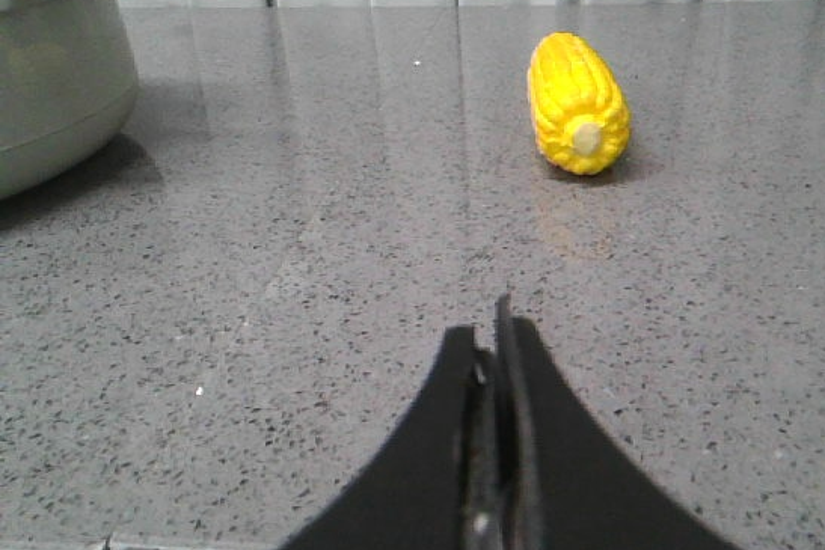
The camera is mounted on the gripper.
[request] Figure out the distance from the fingertips to the corn near 578,103. [inches]
[reply] About 10.0 inches
